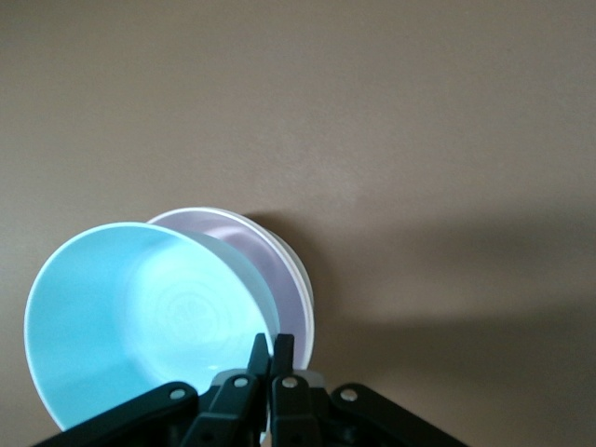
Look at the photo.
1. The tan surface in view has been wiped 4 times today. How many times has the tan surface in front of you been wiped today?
4 times
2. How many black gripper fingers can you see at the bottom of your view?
two
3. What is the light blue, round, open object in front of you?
It is a cup.
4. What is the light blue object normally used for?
holding drinks
5. what is distance of the spot @ (270, 256) to the camera
I need it in mm. A rough figure will do. Write numbers in words.
two hundred twenty millimetres
6. Report the depth value at the surface at (146, 282). I need it in mm. A rough figure will do. Write numbers in words.
one hundred ninety-four millimetres
7. Give an estimate of the distance between the surface at (462, 363) and the spot @ (270, 256). I need it in mm. A rough figure will do. Write numbers in words.
one hundred twenty-five millimetres
